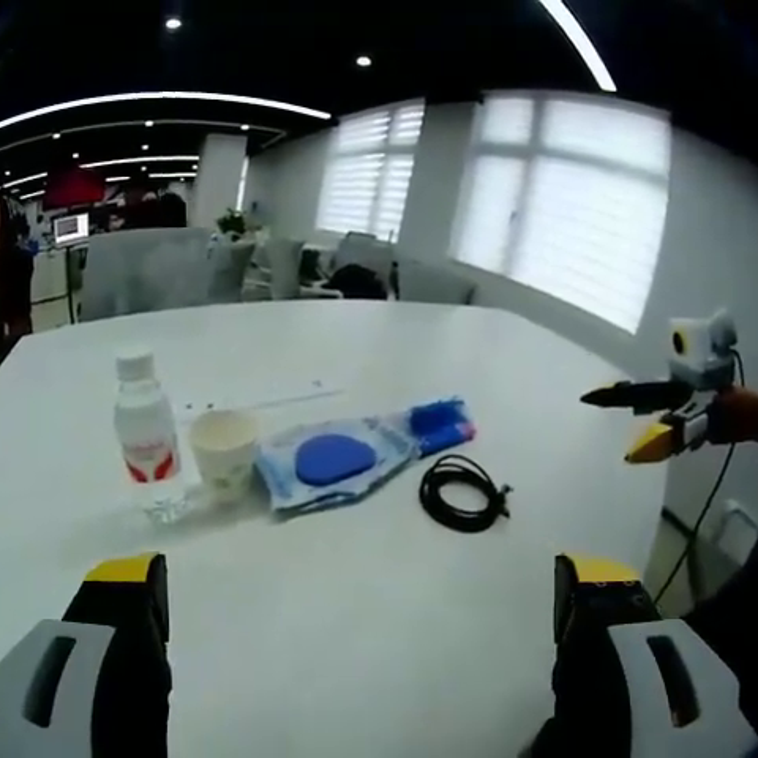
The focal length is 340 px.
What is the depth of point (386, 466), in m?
0.428
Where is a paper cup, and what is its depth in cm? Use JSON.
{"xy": [226, 452], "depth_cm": 29.2}
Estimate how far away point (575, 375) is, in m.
0.951
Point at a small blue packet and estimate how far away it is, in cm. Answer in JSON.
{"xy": [441, 422], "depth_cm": 51.3}
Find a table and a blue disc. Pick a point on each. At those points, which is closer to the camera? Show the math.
Table: pixel (359, 632), depth ≈ 23.6 cm
Blue disc: pixel (333, 460), depth ≈ 41.3 cm
Depths: 23.6 < 41.3
Answer: table
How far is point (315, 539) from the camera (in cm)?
31.8
